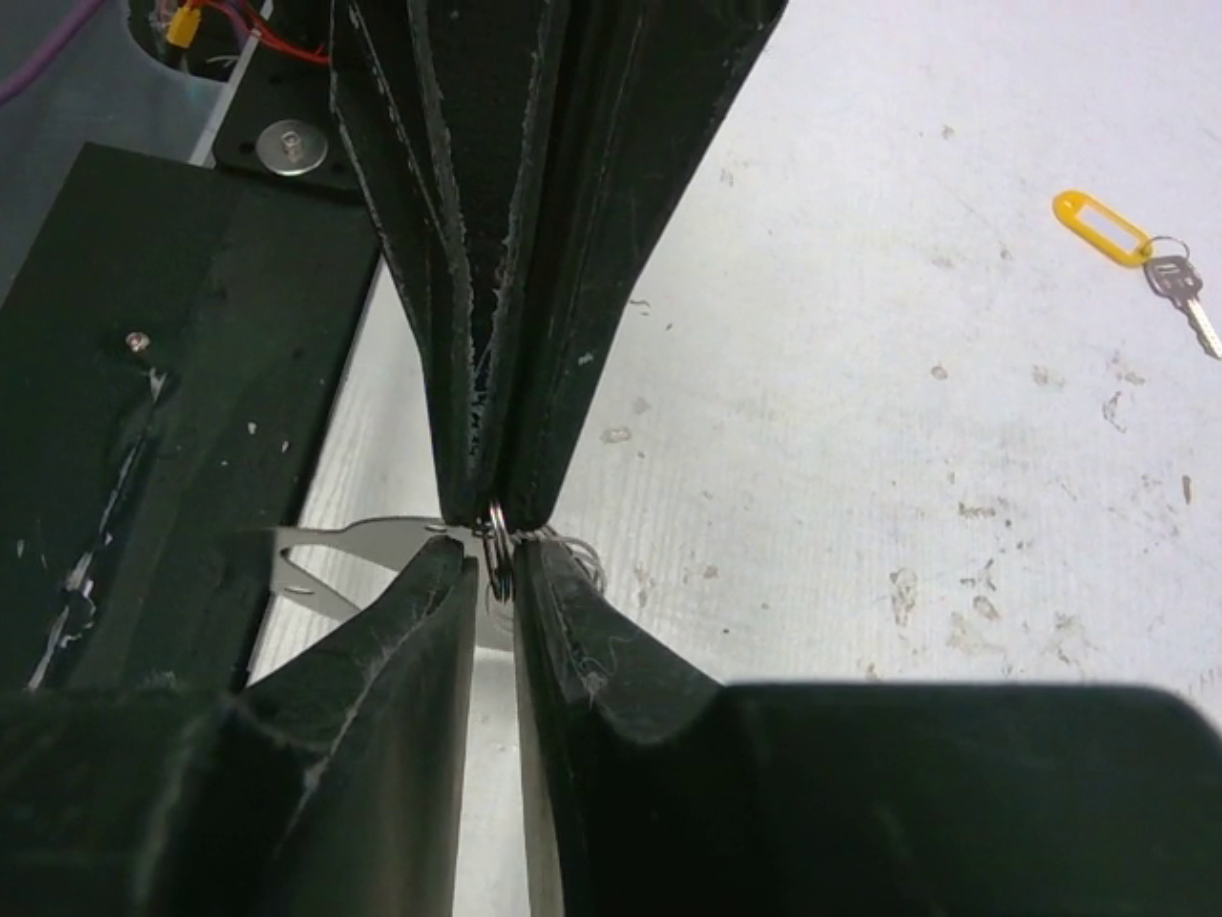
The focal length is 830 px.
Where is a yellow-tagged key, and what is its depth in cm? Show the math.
Position in the image: (1129, 253)
Edge pixels: (1056, 195), (1147, 259)
Size in pixels = sqrt((1147 - 1056)^2 + (259 - 195)^2) = 111 px
Real size ≈ 5.0 cm
Depth = focal length * real size / size in pixels = 830 * 5.0 / 111 = 37.4 cm
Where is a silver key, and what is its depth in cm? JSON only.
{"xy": [1173, 277], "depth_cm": 37.9}
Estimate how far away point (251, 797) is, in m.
0.046
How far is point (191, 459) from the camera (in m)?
0.307
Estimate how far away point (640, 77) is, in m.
0.092
